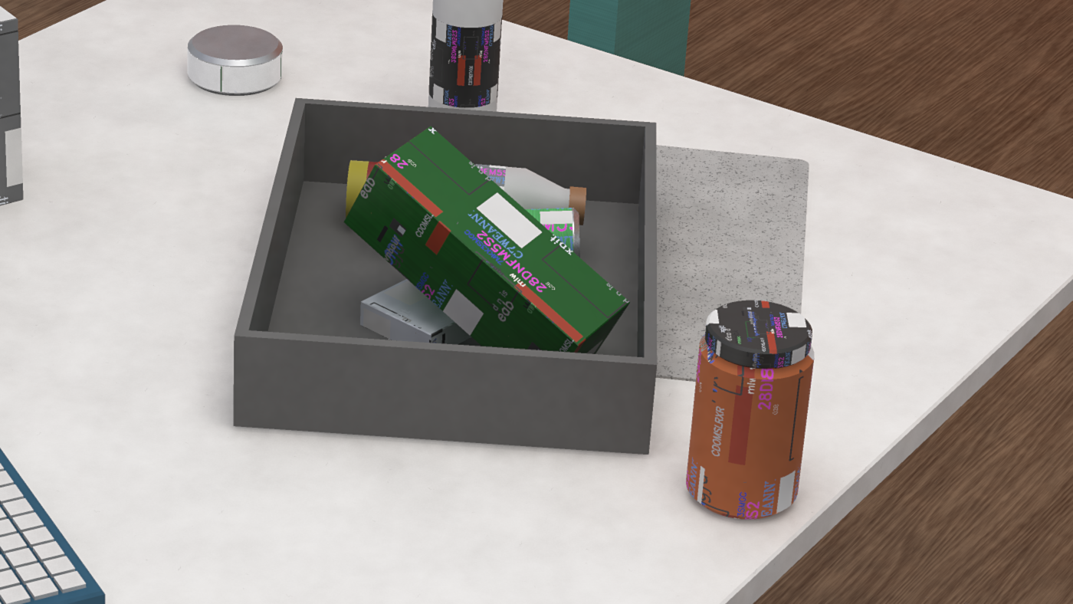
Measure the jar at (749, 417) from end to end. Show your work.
True size ≈ 15.2 cm
Edge pixels: (738, 518), (762, 300)
Size in pixels = √((762 - 738)² + (518 - 300)²) = 219 px
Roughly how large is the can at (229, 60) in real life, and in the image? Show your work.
True size ≈ 8.4 cm
Edge pixels: (188, 60), (282, 60)
Size in pixels = 282 - 188 = 94 px
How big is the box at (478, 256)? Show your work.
True size ≈ 20.9 cm
Edge pixels: (376, 165), (589, 354)
Size in pixels = √((589 - 376)² + (354 - 165)²) = 285 px
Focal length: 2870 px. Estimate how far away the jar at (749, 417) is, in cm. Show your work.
Distance from the camera = focal length × true size / size in pixels = 2870 × 15.2 / 219 = 199.2 cm
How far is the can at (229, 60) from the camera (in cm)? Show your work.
Distance from the camera = focal length × true size / size in pixels = 2870 × 8.4 / 94 = 256.5 cm
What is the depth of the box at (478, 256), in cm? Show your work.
Distance from the camera = focal length × true size / size in pixels = 2870 × 20.9 / 285 = 210.5 cm
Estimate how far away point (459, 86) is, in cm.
246.4
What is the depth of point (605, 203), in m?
2.407
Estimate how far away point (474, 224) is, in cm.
210.9
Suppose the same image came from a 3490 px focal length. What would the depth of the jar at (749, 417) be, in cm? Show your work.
Distance from the camera = focal length × true size / size in pixels = 3490 × 15.2 / 219 = 242.2 cm
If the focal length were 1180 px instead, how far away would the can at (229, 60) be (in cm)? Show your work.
Distance from the camera = focal length × true size / size in pixels = 1180 × 8.4 / 94 = 105.4 cm
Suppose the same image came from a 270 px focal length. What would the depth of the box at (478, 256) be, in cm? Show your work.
Distance from the camera = focal length × true size / size in pixels = 270 × 20.9 / 285 = 19.8 cm
